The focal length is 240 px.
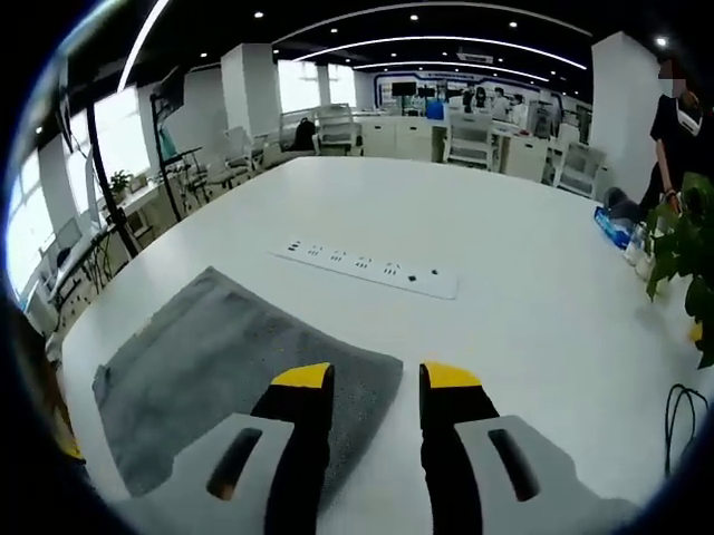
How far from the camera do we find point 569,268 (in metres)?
0.298

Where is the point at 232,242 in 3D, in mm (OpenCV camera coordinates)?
(-274, -36, 416)

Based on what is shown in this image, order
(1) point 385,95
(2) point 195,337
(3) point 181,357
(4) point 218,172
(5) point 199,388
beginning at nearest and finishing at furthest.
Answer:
(5) point 199,388 → (3) point 181,357 → (2) point 195,337 → (4) point 218,172 → (1) point 385,95

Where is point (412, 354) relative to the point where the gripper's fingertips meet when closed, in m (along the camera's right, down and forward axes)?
(0.032, 0.040, 0.093)

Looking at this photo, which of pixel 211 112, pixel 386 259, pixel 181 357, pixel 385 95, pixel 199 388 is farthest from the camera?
pixel 385 95

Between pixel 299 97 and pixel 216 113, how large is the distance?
2.019 metres

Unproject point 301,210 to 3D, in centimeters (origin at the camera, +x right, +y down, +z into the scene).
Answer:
(-14.9, -11.2, 50.1)

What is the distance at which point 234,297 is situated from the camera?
296 mm

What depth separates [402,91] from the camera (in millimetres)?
4402

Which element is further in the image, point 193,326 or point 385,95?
point 385,95

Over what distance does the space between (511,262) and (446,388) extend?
1.023ft

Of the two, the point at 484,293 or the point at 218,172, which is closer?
the point at 484,293

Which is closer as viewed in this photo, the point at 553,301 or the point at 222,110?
the point at 553,301

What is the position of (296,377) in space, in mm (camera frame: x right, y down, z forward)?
(-31, 49, 87)

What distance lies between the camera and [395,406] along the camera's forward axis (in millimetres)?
179

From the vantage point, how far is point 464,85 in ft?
15.130

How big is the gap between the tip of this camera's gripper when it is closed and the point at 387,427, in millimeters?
94

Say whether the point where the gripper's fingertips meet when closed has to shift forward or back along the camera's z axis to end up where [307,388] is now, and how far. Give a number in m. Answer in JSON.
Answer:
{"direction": "back", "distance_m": 0.048}

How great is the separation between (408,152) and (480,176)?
6.128ft

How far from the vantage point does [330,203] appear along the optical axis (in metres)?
0.516

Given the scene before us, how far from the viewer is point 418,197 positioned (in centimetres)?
51.5

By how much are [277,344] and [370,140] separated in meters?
2.605

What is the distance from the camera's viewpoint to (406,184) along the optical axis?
59.0 centimetres

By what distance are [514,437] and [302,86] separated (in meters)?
6.240

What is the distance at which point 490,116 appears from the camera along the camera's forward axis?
5.981 ft

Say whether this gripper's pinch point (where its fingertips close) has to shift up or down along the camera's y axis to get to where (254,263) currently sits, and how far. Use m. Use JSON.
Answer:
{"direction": "up", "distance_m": 0.050}

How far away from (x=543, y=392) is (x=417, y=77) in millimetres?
7199
